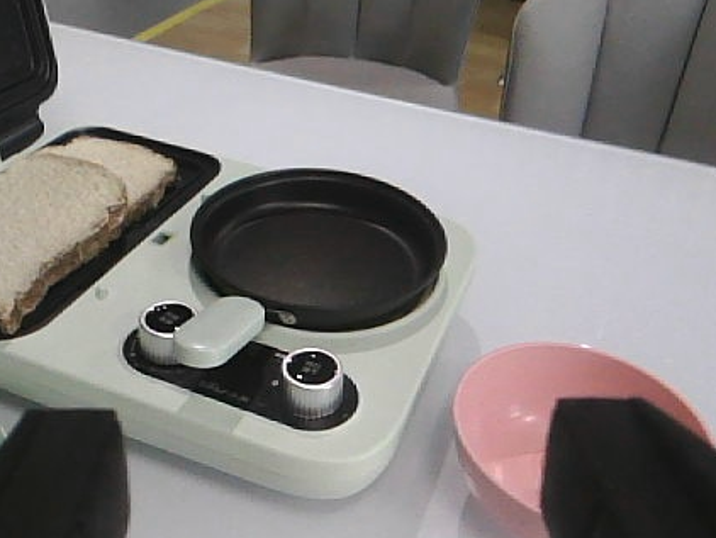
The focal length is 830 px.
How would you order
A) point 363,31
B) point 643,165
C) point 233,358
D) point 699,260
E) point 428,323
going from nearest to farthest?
point 233,358 → point 428,323 → point 699,260 → point 643,165 → point 363,31

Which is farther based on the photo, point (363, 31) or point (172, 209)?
point (363, 31)

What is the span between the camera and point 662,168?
827 mm

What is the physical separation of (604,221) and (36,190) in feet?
1.53

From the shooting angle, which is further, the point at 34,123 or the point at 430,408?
the point at 34,123

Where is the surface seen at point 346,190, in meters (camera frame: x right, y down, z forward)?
(-0.008, -0.056, 0.593)

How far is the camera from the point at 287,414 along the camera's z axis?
1.391 feet

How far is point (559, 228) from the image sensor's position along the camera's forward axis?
719mm

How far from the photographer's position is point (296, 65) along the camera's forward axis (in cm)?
175.6

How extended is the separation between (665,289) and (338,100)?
402 millimetres

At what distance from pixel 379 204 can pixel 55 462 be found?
0.50 metres

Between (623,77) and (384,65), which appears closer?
(623,77)

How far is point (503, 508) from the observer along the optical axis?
0.41 m

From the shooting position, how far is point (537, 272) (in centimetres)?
65.9

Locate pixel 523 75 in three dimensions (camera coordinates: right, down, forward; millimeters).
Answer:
(240, -282, 1223)

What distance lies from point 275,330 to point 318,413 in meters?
0.07

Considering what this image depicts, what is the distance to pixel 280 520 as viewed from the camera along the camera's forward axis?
1.461 ft

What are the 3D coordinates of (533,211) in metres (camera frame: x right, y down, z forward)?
(0.153, -0.051, 0.739)

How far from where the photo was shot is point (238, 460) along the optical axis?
16.53 inches

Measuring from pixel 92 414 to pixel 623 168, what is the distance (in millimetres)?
778

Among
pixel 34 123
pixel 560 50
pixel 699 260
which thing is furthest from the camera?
pixel 560 50

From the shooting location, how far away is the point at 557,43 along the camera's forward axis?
1219mm

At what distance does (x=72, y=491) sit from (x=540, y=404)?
1.408 ft
